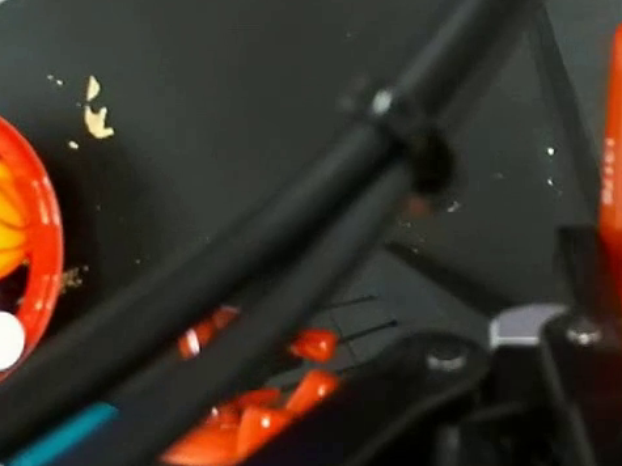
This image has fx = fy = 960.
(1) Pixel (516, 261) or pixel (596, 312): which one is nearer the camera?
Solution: Pixel (596, 312)
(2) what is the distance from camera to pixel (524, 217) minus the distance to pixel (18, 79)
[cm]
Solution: -16.1 cm
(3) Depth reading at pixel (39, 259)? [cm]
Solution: 59.0 cm
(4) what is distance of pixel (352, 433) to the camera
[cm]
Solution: 10.7 cm
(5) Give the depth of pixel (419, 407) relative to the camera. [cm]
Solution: 11.0 cm
